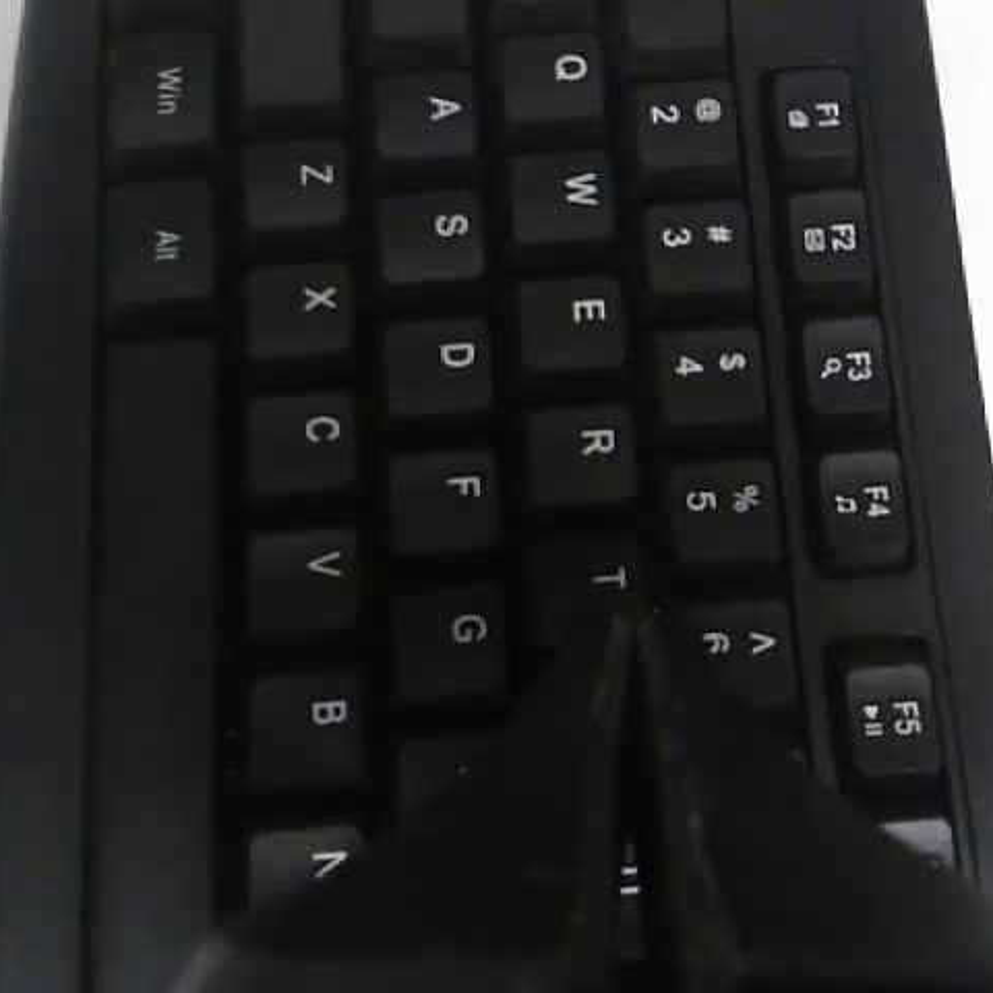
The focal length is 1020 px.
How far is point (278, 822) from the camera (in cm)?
13.1
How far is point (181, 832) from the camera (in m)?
0.131
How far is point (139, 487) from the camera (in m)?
0.140
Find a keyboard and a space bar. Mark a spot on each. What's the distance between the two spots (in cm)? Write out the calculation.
Keyboard: at (435, 329), depth ≈ 14.2 cm
Space bar: at (149, 863), depth ≈ 13.0 cm
Difference across the image ≈ 7.7 cm
Depth difference = 14.2 - 13.0 = 1.2 cm
Total distance = sqrt(difference across the image^2 + depth difference^2) = sqrt(7.7^2 + 1.2^2) = 7.8 cm
